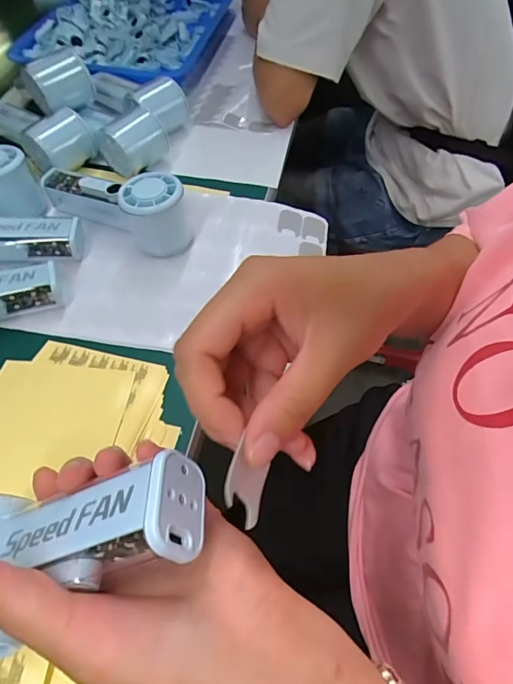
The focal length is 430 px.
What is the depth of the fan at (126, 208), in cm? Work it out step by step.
Opposite edges: (53, 207), (187, 210)
Physical size ≈ 13.0 cm
Size in pixels = √((187 - 53)² + (210 - 207)²) = 134 px
Depth = focal length × physical size / size in pixels = 430 × 13.0 / 134 = 41.7 cm
